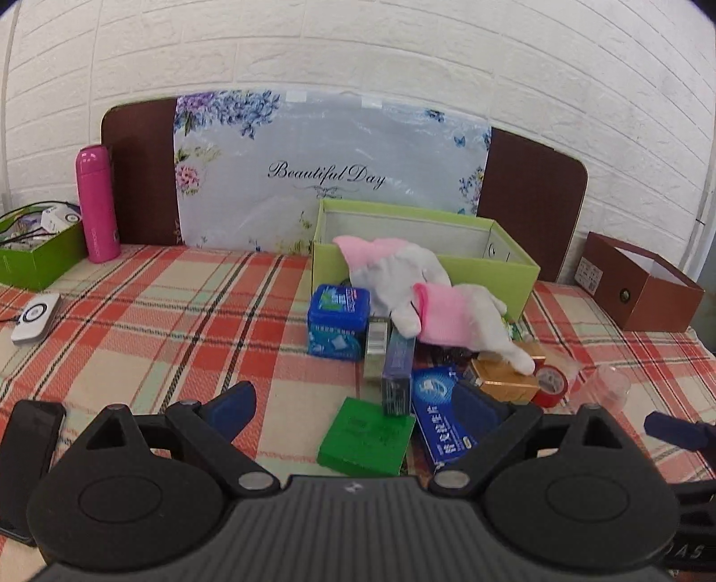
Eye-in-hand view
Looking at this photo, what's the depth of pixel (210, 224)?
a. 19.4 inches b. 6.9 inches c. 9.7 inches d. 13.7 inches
a. 19.4 inches
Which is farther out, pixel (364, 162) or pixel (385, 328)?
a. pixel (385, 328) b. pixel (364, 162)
b. pixel (364, 162)
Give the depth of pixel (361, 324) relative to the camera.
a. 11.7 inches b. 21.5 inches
a. 11.7 inches
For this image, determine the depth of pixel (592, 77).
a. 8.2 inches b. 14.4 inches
b. 14.4 inches
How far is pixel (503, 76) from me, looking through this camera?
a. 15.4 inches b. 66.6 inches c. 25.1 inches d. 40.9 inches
a. 15.4 inches
